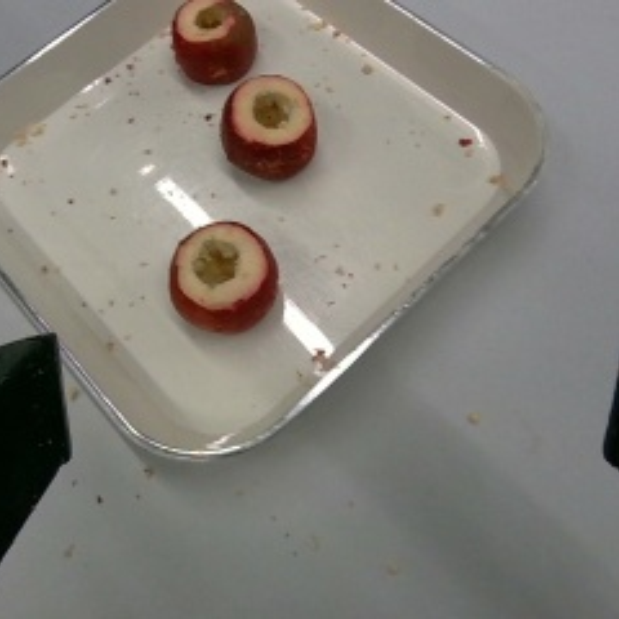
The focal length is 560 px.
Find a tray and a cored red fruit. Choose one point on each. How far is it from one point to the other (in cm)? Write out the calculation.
Tray: at (83, 174), depth ≈ 18.9 cm
Cored red fruit: at (225, 272), depth ≈ 15.4 cm
Gap across the image ≈ 6.3 cm
Depth gap = 18.9 − 15.4 = 3.5 cm
Distance = √(gap across the image² + depth gap²) = √(6.3² + 3.5²) = 7.2 cm
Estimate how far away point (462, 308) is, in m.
0.163
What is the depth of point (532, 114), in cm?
16.3
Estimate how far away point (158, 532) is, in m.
0.148
